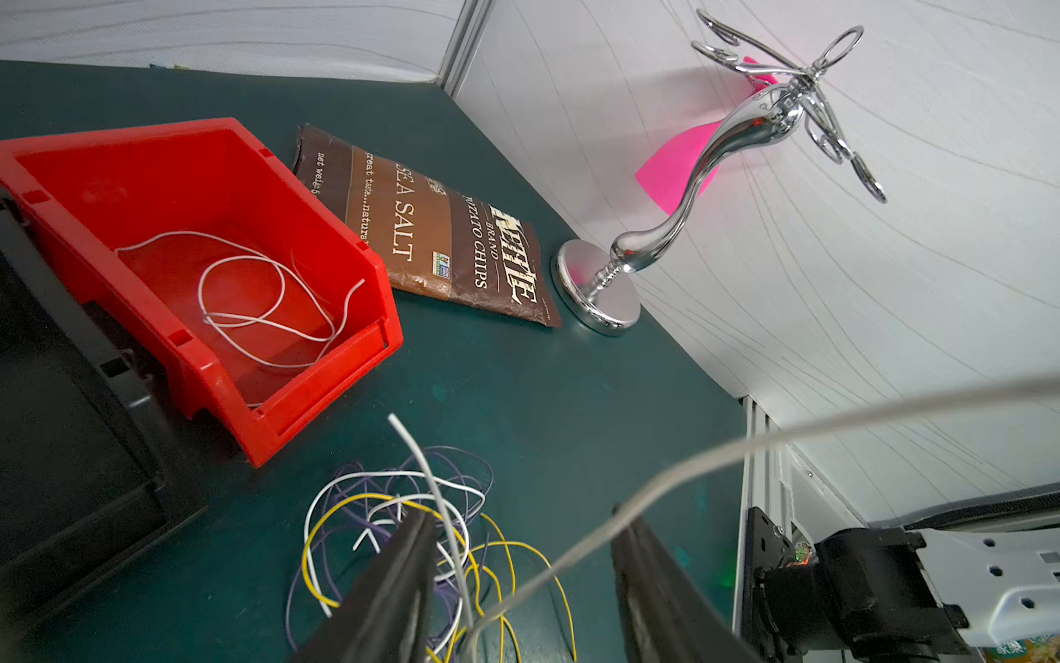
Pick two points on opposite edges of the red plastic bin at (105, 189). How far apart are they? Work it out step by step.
Physical size ~ 12.6 cm
Edge pixels: (117, 320), (284, 166)
Size in pixels = sqrt((284 - 117)**2 + (320 - 166)**2) = 227 px
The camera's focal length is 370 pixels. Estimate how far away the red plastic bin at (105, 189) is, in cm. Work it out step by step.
Depth = focal length * physical size / size in pixels = 370 * 12.6 / 227 = 20.5 cm
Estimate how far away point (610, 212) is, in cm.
61.4
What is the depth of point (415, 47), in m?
0.571
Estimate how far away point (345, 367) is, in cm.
24.3
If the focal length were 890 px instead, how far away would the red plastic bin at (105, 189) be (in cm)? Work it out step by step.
Depth = focal length * physical size / size in pixels = 890 * 12.6 / 227 = 49.4 cm
